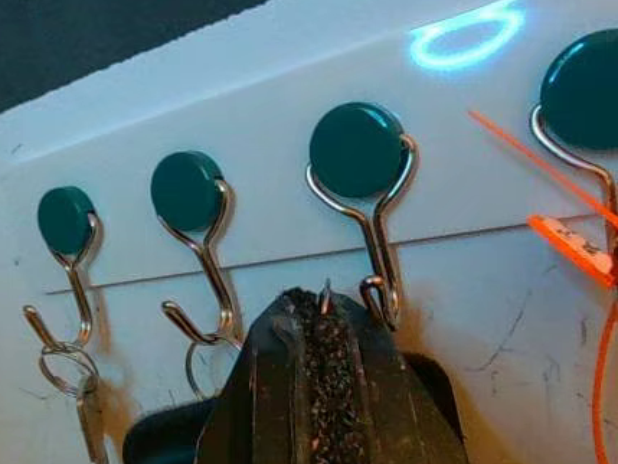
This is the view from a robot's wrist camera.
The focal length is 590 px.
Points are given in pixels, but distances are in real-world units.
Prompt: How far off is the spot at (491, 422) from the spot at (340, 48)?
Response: Just about 8.0cm.

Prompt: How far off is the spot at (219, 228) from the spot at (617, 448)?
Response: Just about 8.9cm.

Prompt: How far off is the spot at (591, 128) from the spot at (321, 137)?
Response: Just about 4.6cm.

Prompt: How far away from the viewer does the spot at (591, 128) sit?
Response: Somewhere near 9.7cm.

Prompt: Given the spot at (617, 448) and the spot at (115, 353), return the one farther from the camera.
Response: The spot at (115, 353).

